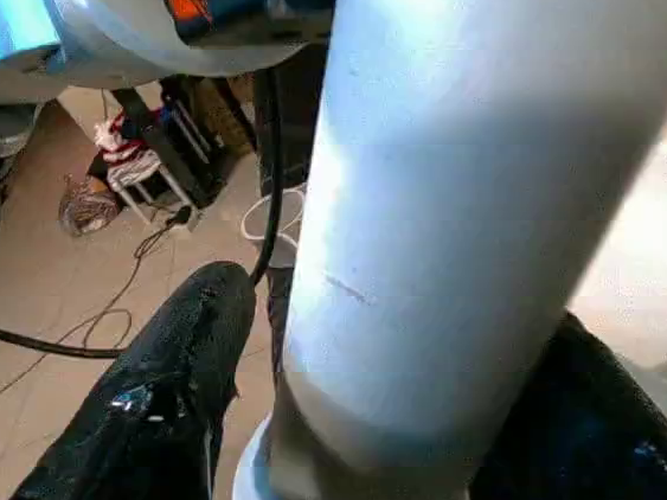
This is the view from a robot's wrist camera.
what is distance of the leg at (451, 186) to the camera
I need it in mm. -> 56 mm
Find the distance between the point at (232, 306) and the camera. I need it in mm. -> 89 mm
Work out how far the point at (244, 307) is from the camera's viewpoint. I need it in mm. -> 93 mm
